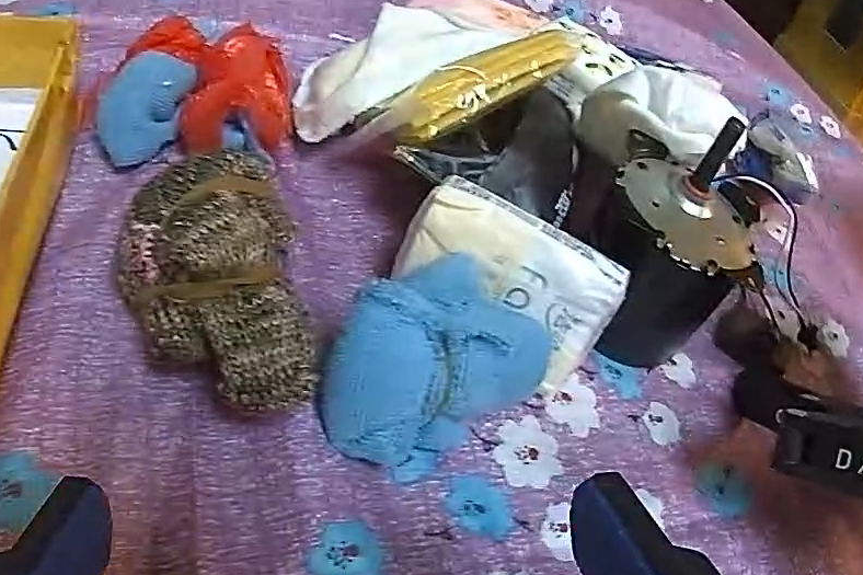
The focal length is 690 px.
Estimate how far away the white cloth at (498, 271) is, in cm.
22.7
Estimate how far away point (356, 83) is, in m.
0.273
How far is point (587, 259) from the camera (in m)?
0.208
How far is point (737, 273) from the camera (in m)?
0.212
